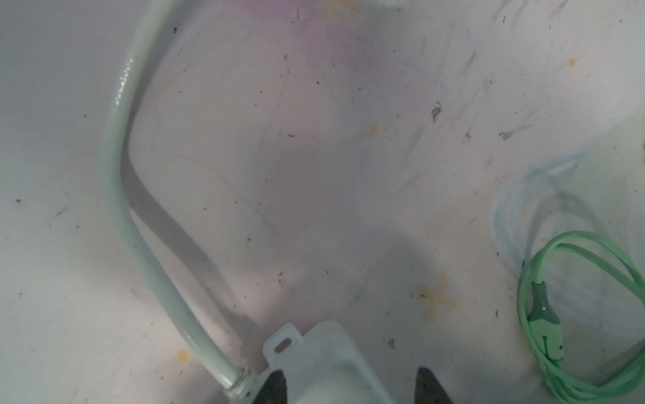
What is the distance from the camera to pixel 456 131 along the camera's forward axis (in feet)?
0.492

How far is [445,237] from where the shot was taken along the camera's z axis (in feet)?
0.496

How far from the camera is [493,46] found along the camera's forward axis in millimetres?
153

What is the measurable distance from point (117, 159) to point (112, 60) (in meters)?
0.032

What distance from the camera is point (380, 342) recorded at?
145 mm

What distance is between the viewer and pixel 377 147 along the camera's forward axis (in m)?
0.141

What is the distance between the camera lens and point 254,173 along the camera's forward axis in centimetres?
13.0

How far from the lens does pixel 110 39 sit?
0.117 meters

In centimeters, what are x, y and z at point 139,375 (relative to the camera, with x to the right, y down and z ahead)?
(-6.8, 6.0, 12.4)

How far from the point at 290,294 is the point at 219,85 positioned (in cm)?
8.3

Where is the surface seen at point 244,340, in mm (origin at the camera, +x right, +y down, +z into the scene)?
(-31, 53, 132)

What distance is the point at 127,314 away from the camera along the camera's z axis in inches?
4.81

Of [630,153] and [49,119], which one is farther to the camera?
[630,153]

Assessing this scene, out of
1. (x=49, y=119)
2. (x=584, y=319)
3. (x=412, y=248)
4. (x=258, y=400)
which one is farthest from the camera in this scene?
(x=584, y=319)

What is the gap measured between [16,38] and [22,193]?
1.86 inches

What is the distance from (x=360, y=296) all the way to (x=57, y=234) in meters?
0.115

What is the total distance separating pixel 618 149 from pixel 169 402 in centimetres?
26.2

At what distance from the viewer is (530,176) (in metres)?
0.162

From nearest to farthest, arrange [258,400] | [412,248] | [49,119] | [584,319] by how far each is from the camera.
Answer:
[258,400], [49,119], [412,248], [584,319]

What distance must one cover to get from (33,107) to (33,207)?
3.1cm

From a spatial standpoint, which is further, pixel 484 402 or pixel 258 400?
pixel 484 402

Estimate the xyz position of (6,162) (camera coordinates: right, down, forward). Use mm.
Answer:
(-103, -13, 113)

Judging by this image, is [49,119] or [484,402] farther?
[484,402]
